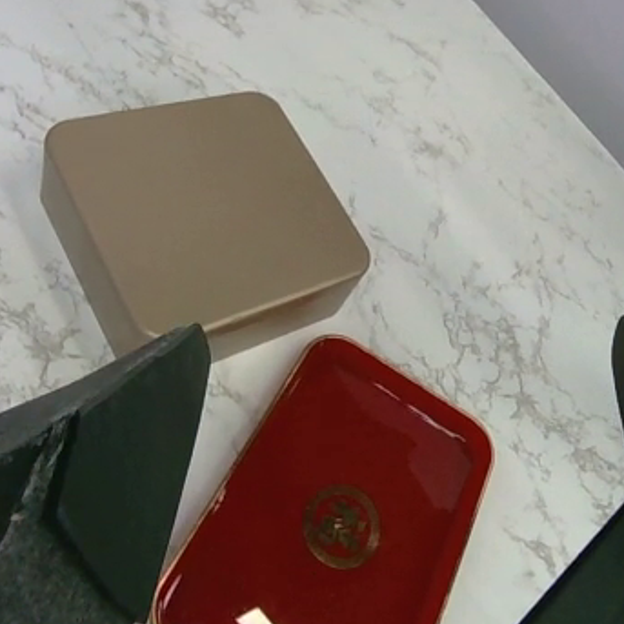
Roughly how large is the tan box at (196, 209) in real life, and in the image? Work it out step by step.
True size ≈ 19.2 cm
Edges: (147, 107), (261, 343)
Size in pixels = √((261 - 147)² + (343 - 107)²) = 262 px
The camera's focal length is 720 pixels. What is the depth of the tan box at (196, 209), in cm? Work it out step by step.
Distance from the camera = focal length × true size / size in pixels = 720 × 19.2 / 262 = 52.8 cm
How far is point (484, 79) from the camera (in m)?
0.85
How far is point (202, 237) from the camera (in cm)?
48.2
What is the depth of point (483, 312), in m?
0.65
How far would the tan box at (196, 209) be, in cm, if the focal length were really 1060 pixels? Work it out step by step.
Distance from the camera = focal length × true size / size in pixels = 1060 × 19.2 / 262 = 77.7 cm
